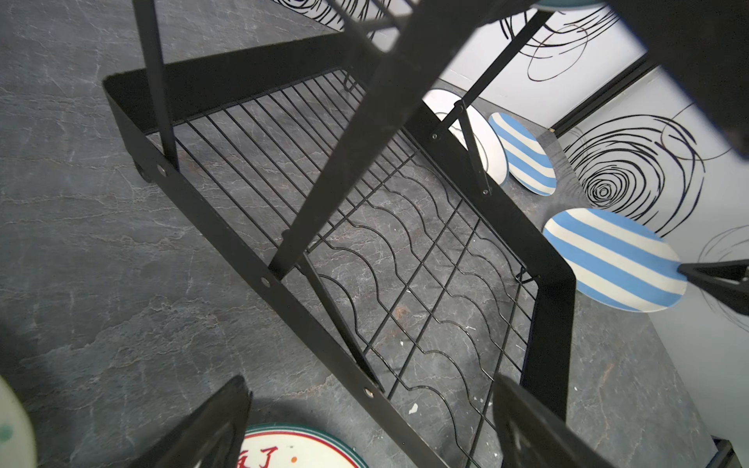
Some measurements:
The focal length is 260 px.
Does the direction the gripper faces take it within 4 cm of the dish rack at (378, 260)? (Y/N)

N

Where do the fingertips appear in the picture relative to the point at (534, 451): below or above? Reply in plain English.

The fingertips appear above the point at (534, 451) in the picture.

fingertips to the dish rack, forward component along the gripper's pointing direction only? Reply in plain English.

Depth-wise, along the approach, the dish rack lies in front of the fingers by 17.8 cm.

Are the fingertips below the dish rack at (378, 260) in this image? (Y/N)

Y.

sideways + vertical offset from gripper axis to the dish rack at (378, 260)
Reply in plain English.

In the end effector's frame, pointing the fingers straight at the dish rack at (378, 260) calls for a shift of 0.7 cm right and 6.1 cm down.

